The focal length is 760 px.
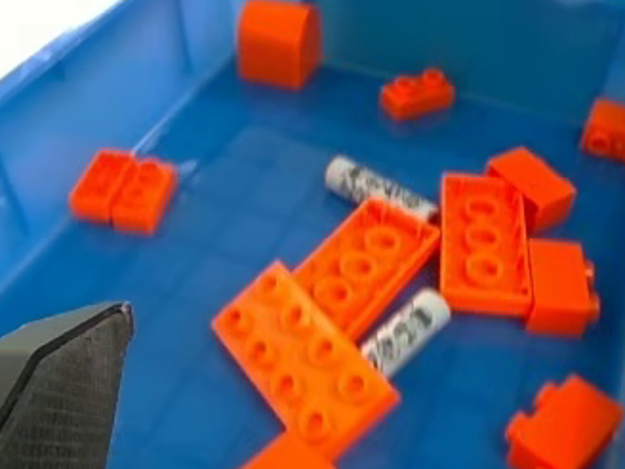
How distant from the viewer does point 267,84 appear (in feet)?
1.129

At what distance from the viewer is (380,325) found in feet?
0.794

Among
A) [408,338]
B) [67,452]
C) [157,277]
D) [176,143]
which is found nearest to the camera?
[67,452]

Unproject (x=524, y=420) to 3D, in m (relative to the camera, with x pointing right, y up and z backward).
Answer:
(0.059, -0.052, -0.206)

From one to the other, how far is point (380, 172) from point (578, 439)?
0.137 metres

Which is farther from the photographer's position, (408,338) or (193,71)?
(193,71)

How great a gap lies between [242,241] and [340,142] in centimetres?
7.0

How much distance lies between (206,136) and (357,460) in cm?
16.1

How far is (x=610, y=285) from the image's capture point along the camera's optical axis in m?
0.255

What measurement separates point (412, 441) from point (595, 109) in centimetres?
17.3

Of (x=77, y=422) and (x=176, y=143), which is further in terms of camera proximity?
(x=176, y=143)

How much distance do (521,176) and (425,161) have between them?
0.140ft

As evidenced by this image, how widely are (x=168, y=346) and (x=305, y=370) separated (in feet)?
0.161

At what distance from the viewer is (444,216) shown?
26.2cm

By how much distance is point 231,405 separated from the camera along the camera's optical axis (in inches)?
8.70

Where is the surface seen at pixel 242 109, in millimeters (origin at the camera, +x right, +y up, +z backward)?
(-31, 54, -331)

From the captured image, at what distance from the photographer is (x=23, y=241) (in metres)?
0.258

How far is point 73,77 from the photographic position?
264 millimetres

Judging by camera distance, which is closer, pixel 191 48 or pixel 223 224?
pixel 223 224

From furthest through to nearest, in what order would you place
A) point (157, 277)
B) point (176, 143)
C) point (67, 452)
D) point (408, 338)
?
point (176, 143)
point (157, 277)
point (408, 338)
point (67, 452)

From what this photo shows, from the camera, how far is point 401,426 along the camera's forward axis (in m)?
0.216

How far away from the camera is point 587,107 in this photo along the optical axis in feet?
1.054

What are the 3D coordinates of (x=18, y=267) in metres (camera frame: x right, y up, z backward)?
(-0.101, -0.012, -0.256)
